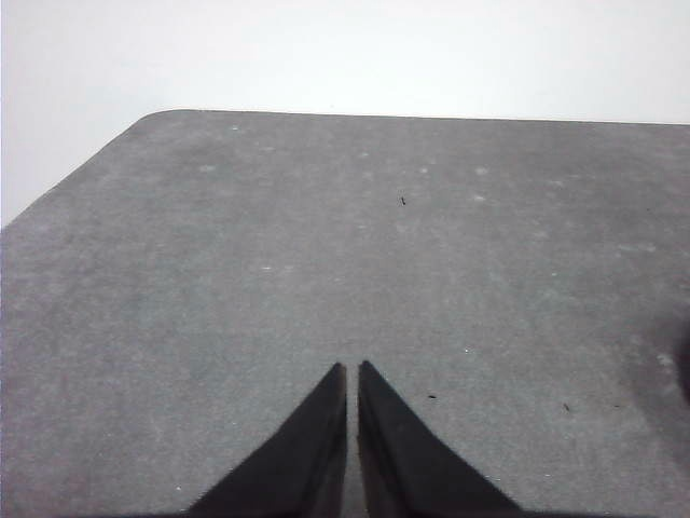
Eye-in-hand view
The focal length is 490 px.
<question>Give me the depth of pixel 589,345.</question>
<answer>~31.1 centimeters.</answer>
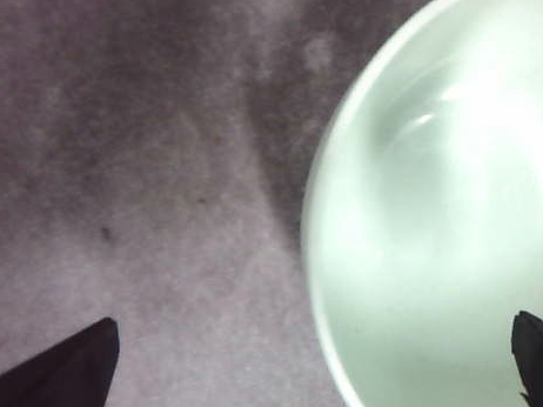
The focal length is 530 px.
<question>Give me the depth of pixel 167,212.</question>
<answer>~16.5 centimeters.</answer>
